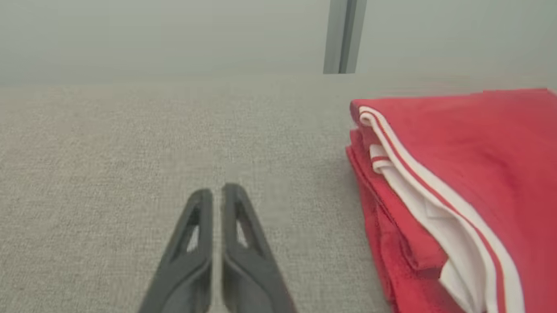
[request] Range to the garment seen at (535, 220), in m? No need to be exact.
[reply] ~0.23 m
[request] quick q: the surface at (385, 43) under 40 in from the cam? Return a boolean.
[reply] true
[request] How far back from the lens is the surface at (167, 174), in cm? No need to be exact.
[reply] ~29 cm
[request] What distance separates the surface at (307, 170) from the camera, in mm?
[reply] ~302 mm
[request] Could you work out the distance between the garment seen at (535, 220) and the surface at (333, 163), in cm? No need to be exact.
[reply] ~13 cm
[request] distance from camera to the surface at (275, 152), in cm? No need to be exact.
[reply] ~32 cm
